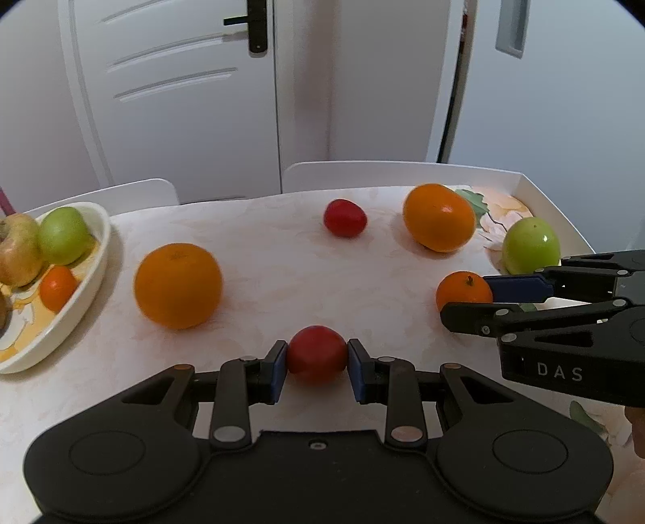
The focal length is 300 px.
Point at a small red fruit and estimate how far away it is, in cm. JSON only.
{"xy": [317, 353], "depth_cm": 13.5}
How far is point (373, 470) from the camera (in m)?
0.05
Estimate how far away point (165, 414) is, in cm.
6.3
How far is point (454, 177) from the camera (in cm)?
27.4
